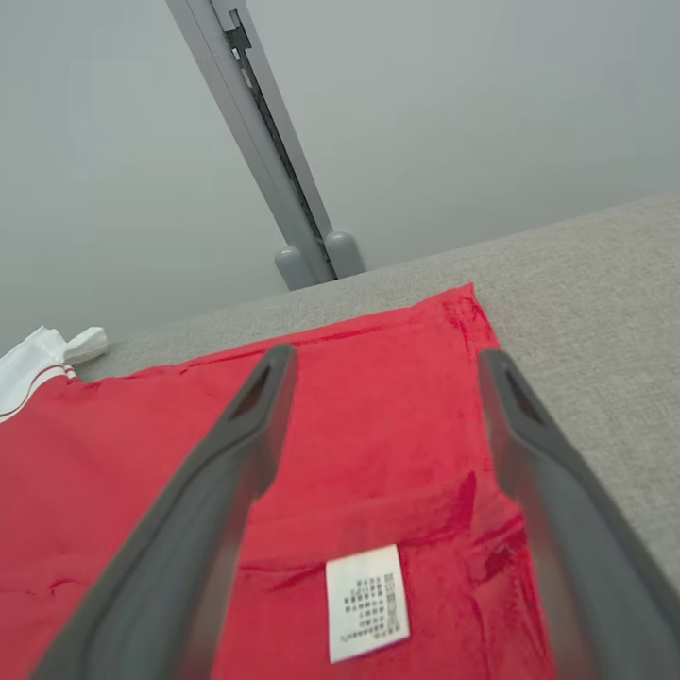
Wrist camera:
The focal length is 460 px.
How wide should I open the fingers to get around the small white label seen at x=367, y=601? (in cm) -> 2.6 centimetres
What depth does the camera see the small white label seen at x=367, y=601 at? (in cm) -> 15.1 centimetres
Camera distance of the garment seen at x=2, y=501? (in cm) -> 24.2 centimetres
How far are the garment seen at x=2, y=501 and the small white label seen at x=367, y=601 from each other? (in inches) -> 8.8 inches
